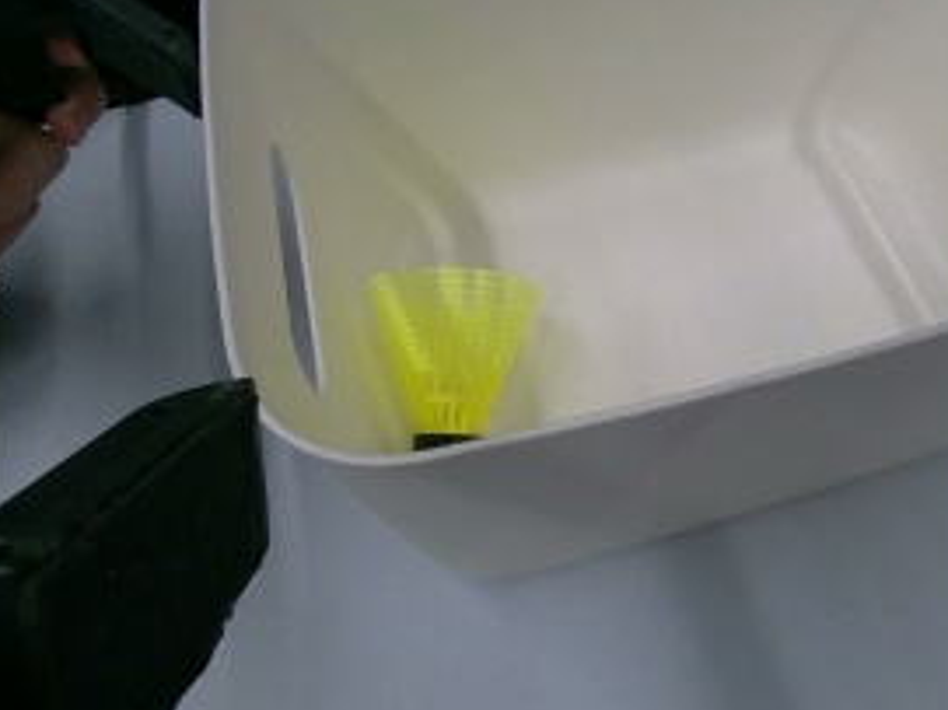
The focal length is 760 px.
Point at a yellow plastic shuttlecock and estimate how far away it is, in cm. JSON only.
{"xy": [453, 309], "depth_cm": 27.1}
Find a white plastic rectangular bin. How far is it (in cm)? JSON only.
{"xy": [862, 162], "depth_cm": 33.8}
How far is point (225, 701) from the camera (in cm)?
25.9
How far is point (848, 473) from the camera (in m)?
0.261
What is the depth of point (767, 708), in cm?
24.9
